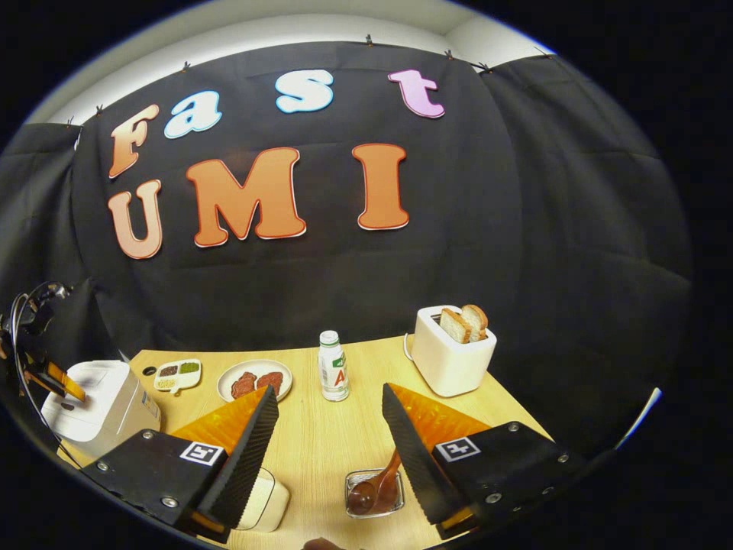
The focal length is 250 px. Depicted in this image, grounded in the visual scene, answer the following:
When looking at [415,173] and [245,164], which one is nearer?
[245,164]

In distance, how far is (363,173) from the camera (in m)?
0.695

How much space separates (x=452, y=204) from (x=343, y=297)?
514mm

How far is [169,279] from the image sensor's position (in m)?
0.653

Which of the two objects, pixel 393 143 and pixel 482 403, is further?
pixel 393 143

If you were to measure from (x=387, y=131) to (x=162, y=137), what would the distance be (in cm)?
78.8

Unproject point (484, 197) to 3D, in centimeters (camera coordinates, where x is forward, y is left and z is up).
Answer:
(78.5, -44.1, 31.5)

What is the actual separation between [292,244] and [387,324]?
44.8cm

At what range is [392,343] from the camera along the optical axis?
738 mm

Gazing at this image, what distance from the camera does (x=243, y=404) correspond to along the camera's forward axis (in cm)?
10.4

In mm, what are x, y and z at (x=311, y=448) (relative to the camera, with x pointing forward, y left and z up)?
(345, 85, -372)

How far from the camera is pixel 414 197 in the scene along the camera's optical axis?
747mm

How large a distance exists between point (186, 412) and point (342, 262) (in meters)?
0.670

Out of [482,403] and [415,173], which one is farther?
[415,173]

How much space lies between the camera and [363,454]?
0.333 meters

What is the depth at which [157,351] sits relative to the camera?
0.652 m

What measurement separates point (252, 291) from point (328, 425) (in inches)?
20.64

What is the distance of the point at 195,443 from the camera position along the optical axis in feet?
0.176

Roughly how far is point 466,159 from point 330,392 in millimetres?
912

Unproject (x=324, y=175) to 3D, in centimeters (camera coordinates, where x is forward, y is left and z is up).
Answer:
(67.3, 11.4, 33.9)

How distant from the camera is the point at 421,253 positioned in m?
0.802
